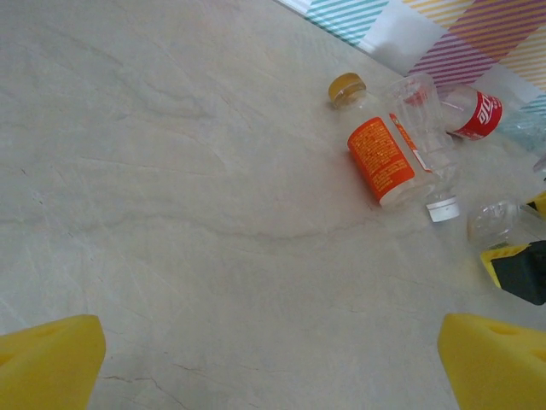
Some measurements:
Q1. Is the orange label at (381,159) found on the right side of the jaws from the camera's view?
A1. yes

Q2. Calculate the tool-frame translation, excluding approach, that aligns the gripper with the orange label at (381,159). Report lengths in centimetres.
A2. right 11.1 centimetres, down 3.0 centimetres

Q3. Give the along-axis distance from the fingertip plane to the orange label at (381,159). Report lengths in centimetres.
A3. approximately 24.7 centimetres

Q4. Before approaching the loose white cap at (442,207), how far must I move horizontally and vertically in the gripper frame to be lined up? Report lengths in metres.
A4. right 0.191 metres, down 0.090 metres

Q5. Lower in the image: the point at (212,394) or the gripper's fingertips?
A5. the point at (212,394)

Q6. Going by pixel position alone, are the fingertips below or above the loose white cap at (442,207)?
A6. below

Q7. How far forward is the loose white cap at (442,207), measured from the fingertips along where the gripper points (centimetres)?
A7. approximately 25.9 centimetres

